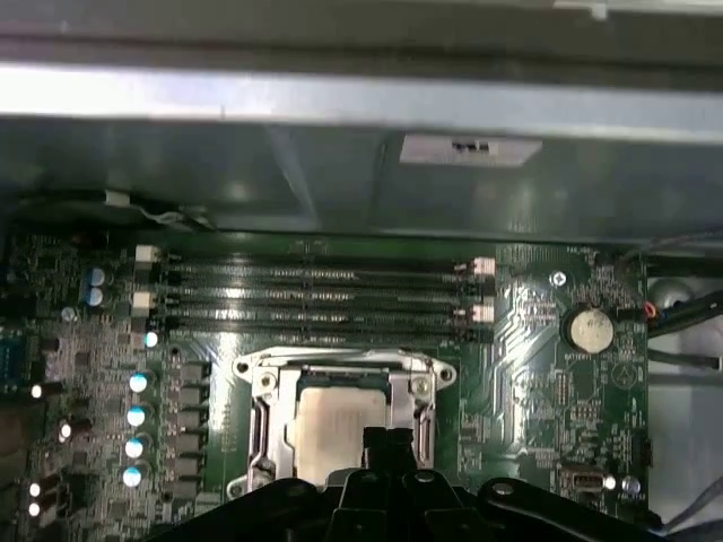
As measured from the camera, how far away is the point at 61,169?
0.134 metres

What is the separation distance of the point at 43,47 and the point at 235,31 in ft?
0.090

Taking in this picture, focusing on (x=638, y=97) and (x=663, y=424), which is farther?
(x=663, y=424)

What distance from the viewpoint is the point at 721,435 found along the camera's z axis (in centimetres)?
22.1

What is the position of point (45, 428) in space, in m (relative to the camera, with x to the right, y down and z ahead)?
(-0.143, 0.070, 0.203)

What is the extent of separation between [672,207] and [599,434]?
0.119 metres

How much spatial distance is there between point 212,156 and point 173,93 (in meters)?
0.056

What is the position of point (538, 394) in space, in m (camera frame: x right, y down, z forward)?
(0.084, 0.055, 0.208)

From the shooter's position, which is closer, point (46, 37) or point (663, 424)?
point (46, 37)

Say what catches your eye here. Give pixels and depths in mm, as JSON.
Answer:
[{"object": "coin battery", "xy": [590, 328], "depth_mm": 204}, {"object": "cpu", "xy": [337, 421], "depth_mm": 198}]

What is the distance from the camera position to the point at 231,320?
0.207 m

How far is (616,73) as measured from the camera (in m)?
0.064

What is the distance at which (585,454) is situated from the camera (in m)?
0.206

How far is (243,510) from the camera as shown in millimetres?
100

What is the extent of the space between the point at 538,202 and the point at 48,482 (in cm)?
23.3

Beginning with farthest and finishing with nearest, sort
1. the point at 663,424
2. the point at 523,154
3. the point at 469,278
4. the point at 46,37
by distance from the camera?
the point at 663,424 → the point at 469,278 → the point at 523,154 → the point at 46,37

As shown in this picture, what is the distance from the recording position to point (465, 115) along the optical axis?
6.4 centimetres

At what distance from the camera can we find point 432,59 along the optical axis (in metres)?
0.064
